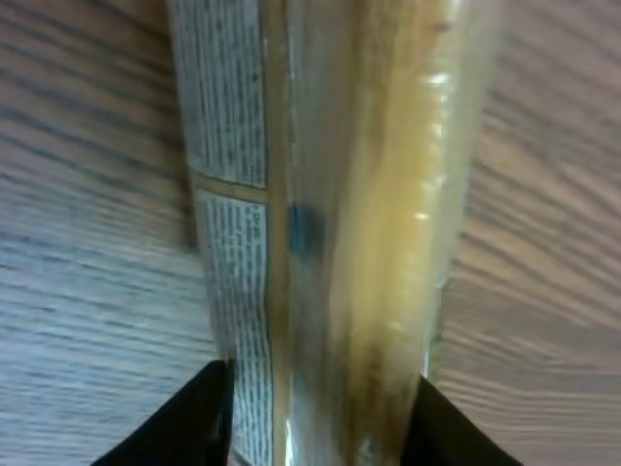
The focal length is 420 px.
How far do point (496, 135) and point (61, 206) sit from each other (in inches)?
4.99

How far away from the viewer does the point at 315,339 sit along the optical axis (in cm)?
8.3

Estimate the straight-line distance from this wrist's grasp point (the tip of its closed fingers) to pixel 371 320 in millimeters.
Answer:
30

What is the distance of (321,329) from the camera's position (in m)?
0.080

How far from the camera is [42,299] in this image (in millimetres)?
109

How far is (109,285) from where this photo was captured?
114mm

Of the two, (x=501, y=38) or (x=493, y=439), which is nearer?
(x=501, y=38)

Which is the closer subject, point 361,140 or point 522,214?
point 361,140

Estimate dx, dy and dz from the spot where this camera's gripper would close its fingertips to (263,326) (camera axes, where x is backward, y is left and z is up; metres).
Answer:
(-0.001, 0.011, 0.013)

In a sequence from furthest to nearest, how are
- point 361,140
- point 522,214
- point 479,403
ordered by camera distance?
point 479,403, point 522,214, point 361,140

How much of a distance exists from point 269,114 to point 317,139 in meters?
0.012

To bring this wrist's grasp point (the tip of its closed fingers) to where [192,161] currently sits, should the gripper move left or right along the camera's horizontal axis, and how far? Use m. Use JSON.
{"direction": "left", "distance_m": 0.028}

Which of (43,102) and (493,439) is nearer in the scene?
(43,102)

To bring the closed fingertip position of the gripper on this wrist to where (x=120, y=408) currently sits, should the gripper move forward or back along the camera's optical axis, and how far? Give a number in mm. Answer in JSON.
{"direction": "forward", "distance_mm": 34}

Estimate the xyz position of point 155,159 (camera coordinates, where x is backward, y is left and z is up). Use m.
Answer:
(-0.105, 0.039, 0.018)

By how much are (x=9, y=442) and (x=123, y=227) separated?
0.075m

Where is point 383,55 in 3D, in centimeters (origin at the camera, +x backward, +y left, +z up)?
(-8.1, -1.4, 3.4)

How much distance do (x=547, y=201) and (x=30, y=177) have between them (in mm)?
161

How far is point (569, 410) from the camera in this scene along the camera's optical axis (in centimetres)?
20.7

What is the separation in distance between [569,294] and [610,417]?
102 mm

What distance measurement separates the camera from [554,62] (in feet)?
0.426

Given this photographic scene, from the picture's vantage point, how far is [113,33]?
92 mm

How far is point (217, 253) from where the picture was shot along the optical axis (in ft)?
0.321

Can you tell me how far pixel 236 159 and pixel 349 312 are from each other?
0.135ft

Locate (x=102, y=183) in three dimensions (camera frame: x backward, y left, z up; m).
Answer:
(-0.103, 0.051, 0.012)

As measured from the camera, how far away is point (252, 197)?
92 mm

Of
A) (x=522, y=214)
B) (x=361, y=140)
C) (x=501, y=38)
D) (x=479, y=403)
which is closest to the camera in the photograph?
(x=361, y=140)
